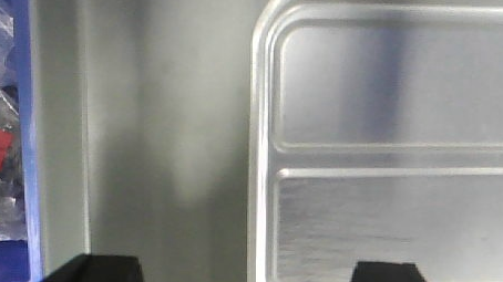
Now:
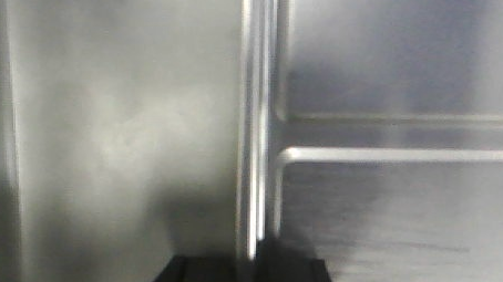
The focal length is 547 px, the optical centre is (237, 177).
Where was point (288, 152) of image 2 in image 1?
[282, 172]
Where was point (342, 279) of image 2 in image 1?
[323, 263]
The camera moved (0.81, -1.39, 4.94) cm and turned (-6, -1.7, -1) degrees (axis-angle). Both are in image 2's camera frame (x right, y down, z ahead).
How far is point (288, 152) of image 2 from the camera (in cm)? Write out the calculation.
Match in image 1: (282, 172)
Lens distortion: small
With the camera's turn undone = (282, 172) rotated by (6, 1.7, 1) degrees = (299, 115)
Parallax in y = 115 - 152 = -37 px
Pixels from centre = 115 - 177 = -62 px
Depth = (focal length × move down - pixels from centre × move ahead) / parallax = (547 × (-1.39) - (-62) × 4.94) / (-37) = (-760.33 - (-306.28)) / (-37) = -454.05 / (-37) = 12.3 cm
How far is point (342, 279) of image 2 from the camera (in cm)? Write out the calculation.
Match in image 1: (323, 263)
Lens distortion: small
With the camera's turn undone = (323, 263) rotated by (6, 1.7, 1) degrees = (338, 207)
Parallax in y = 207 - 279 = -72 px
Pixels from centre = 207 - 177 = 30 px
Depth = (focal length × move down - pixels from centre × move ahead) / parallax = (547 × (-1.39) - 30 × 4.94) / (-72) = (-760.33 - 148.2) / (-72) = -908.53 / (-72) = 12.6 cm
